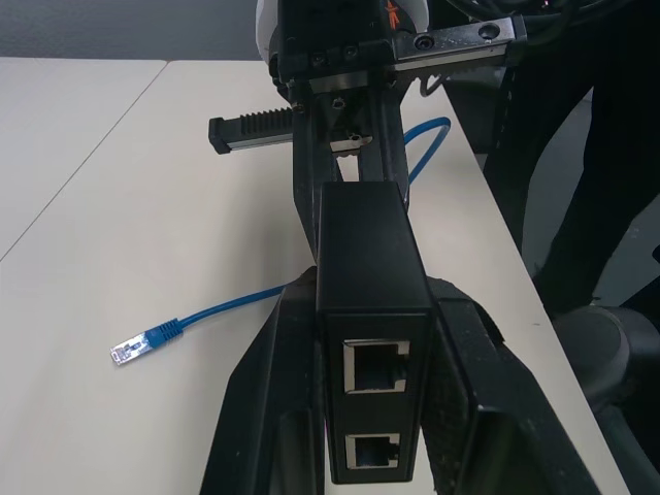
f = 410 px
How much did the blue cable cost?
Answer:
I can't tell what the cable cost from a photo.
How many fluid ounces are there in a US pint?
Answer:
There are 16 US fluid ounces in a US pint.
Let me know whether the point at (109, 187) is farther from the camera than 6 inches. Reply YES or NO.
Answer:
YES
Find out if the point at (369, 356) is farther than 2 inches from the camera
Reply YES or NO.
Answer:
YES
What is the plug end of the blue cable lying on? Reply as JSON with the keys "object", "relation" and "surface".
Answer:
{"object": "plug end of the blue cable", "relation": "on", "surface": "white tabletop"}
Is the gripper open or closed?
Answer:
It's closed around a black box with two sockets, so its fingers are held apart by the box.
